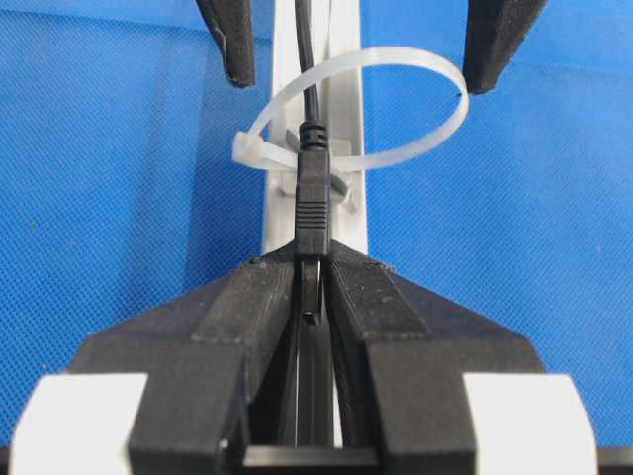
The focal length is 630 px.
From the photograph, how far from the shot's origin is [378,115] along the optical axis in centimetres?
23.1

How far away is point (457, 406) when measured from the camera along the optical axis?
0.209 ft

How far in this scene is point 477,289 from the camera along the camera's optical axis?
202mm

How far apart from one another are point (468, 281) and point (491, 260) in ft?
0.039

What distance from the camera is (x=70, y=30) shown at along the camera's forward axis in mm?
231

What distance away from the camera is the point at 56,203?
0.647 feet

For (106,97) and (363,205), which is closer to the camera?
(363,205)

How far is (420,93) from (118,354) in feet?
0.629

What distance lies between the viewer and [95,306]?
183 mm

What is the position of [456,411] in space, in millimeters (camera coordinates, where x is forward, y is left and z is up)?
(63, -15, -18)

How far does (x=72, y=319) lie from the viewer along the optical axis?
180 millimetres

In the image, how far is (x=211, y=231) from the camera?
200 millimetres

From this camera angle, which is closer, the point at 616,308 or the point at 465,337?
the point at 465,337

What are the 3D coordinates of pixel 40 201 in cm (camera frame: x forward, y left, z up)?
(19.7, 8.3, 1.0)

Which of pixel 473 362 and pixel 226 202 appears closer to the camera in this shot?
pixel 473 362

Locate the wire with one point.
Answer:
(312, 188)

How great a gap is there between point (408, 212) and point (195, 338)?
14.7cm

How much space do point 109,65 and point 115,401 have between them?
0.186 metres
